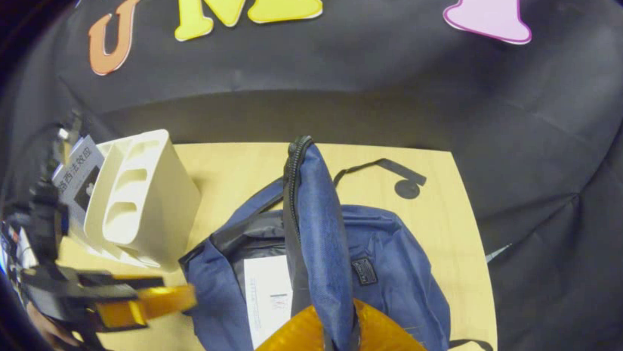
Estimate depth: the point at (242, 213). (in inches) 18.8 inches.
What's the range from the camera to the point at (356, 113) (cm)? 52.7 centimetres.
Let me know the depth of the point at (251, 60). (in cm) 46.7 centimetres.
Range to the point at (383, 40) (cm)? 38.0 centimetres.
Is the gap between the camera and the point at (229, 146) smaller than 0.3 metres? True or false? False.
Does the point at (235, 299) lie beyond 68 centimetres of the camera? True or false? False.
